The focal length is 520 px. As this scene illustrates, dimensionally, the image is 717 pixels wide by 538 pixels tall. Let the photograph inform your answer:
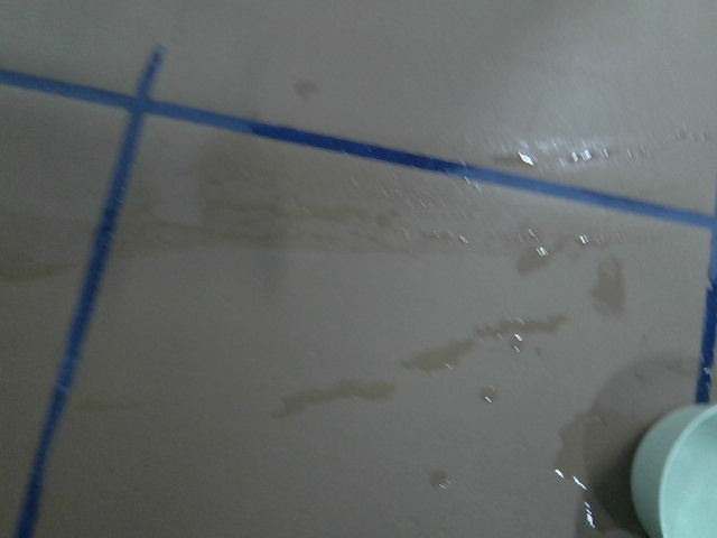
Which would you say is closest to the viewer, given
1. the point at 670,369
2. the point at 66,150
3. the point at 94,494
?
the point at 94,494

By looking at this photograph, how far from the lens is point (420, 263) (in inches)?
13.30

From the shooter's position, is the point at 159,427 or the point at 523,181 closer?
the point at 159,427

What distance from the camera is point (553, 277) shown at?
13.61 inches

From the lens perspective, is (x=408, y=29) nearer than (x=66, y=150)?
No

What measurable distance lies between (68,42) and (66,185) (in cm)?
9.4

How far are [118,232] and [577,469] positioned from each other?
12.79 inches

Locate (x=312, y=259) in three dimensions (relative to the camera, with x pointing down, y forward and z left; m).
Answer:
(-0.008, 0.331, 0.030)

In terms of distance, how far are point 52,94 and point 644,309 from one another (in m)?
0.409

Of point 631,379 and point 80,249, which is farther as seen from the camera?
point 631,379

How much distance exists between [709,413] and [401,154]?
0.781ft

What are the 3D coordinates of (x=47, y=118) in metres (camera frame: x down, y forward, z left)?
(-0.096, 0.324, 0.194)

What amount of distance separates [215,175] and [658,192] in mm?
299

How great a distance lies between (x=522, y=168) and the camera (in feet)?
1.155

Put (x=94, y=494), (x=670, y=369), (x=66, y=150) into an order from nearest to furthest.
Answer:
(x=94, y=494), (x=66, y=150), (x=670, y=369)

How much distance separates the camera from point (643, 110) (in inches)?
14.40

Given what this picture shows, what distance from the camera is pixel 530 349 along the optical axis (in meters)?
0.339

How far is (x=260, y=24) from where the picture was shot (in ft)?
1.131

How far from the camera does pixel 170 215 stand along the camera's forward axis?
0.325 meters

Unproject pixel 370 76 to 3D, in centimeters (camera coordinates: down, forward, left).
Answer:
(-13.0, 34.8, -0.7)

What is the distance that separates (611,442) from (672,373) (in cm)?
6.3

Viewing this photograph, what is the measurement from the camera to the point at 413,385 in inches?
12.93

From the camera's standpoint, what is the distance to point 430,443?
32.5 cm
